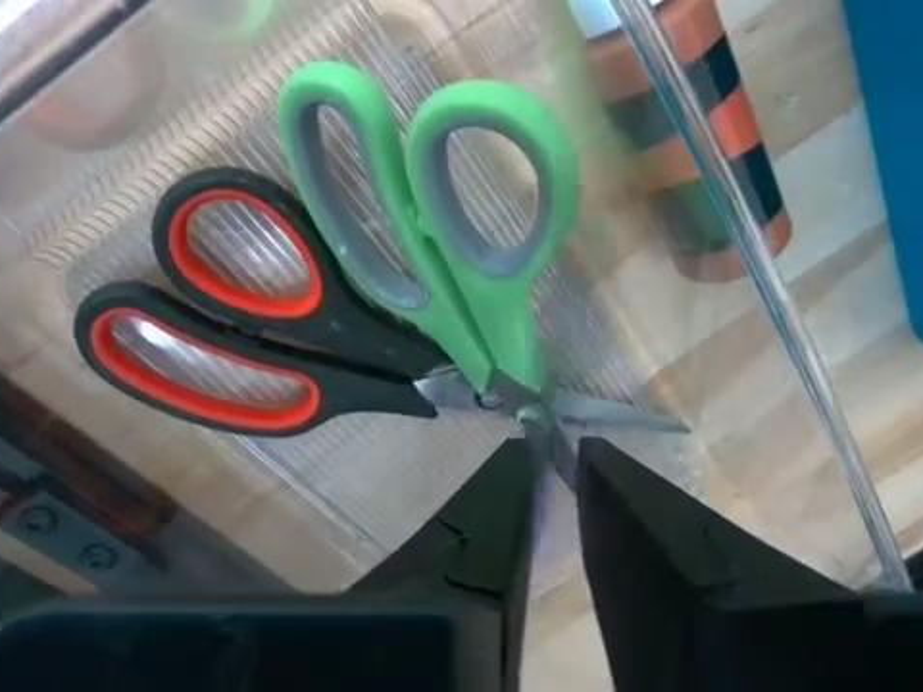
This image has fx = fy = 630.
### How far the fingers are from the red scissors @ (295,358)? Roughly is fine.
approx. 10 cm

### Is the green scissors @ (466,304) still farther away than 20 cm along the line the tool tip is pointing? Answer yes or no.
no

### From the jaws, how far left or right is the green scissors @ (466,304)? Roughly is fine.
left by 2 cm

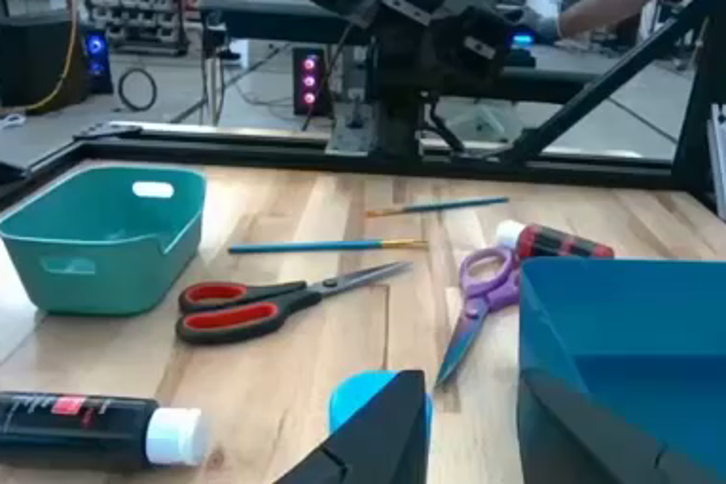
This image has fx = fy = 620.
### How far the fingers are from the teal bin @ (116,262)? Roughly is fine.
approx. 34 cm

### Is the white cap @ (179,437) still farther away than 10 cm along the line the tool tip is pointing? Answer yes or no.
yes

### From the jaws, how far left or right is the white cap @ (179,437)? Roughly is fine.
left by 12 cm

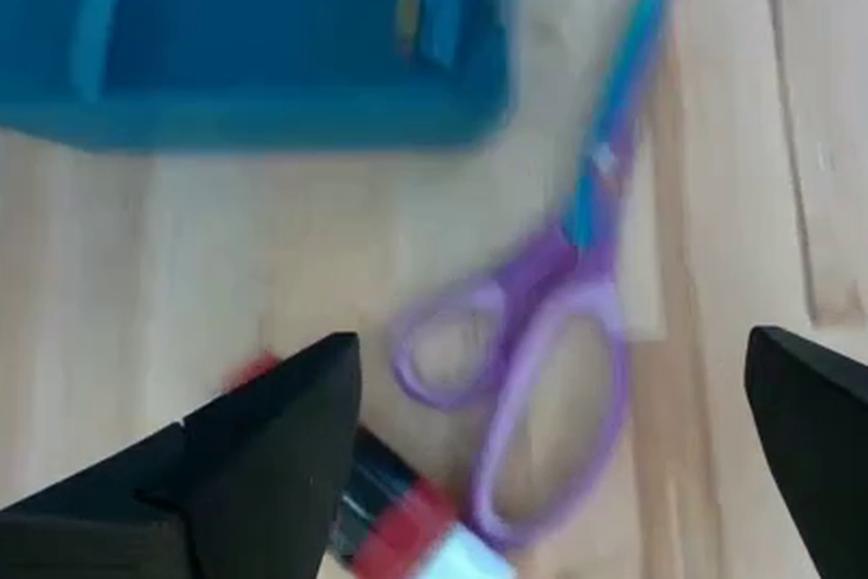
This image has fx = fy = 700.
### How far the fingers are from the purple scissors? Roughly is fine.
approx. 11 cm

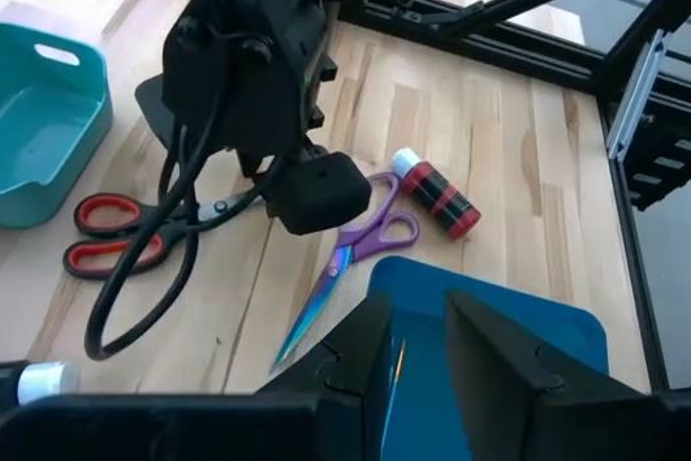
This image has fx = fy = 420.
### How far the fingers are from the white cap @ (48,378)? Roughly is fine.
approx. 27 cm

